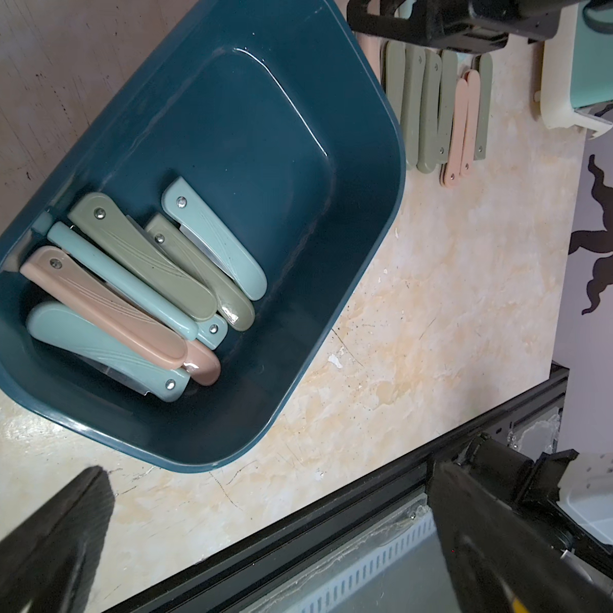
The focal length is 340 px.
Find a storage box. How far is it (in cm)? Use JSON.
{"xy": [251, 106], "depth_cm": 23.5}
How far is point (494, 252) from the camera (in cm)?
44.2
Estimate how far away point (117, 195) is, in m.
0.202
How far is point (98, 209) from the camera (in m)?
0.181
